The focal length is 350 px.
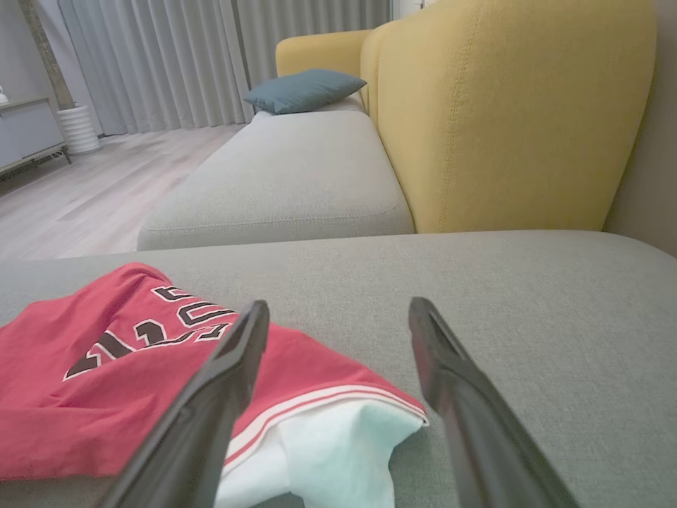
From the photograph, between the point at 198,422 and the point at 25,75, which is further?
the point at 25,75

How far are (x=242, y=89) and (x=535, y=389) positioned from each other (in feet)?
12.710

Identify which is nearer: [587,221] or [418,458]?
[418,458]

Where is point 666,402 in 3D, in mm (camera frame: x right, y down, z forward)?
(236, 106, 235)

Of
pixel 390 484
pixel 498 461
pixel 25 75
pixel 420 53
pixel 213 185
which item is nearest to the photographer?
pixel 498 461

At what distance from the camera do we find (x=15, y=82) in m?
2.695

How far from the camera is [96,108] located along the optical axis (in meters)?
3.622

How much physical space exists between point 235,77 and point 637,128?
12.005ft

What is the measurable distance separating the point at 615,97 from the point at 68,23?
14.703 feet

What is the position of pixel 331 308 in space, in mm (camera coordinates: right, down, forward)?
(-8, 54, 339)

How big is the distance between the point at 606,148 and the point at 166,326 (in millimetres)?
638

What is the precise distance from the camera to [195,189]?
0.775 m

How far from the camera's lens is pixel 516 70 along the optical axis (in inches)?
19.01

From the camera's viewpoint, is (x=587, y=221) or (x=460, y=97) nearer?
(x=460, y=97)

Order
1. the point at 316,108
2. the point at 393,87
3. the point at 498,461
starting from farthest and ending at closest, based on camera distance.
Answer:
the point at 316,108 > the point at 393,87 > the point at 498,461

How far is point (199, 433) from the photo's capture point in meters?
0.064

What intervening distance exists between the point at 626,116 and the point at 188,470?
0.672 m

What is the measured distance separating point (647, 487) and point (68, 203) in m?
2.462

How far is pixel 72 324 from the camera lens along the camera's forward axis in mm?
312

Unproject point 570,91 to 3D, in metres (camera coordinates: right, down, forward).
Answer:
(0.319, -0.223, 0.489)

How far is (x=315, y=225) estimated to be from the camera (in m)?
0.657

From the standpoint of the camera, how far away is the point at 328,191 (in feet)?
2.341

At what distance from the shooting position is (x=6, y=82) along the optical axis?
2.619 m
